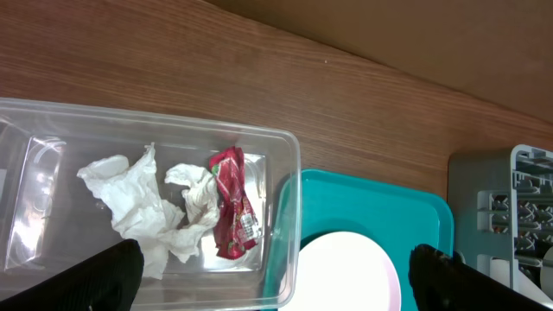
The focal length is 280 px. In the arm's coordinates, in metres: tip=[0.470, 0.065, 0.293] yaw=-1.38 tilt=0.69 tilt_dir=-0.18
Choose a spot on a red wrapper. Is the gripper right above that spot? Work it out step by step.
Red wrapper: pixel (237, 228)
Where the gripper would land: (216, 219)
Gap right in the image ≈ 0.025 m
Gap up in the image ≈ -0.011 m
Image right, in the arm's axes = (cos(yaw), sin(yaw)) = (cos(-1.38), sin(-1.38)) = (0.190, -0.982)
Image up, in the arm's axes = (-sin(yaw), cos(yaw)) = (0.982, 0.190)
Move = gap right × image right + gap up × image up = 0.025 × (0.190, -0.982) + (-0.011) × (0.982, 0.190) = (-0.006, -0.027) m
Goal = tip + move = (0.470, 0.065) + (-0.006, -0.027) = (0.464, 0.038) m
Distance to move = √((-0.006)² + (-0.027)²) = 0.028 m
Lined up (within 0.02 m)? 0.028 ≥ 0.02, so no
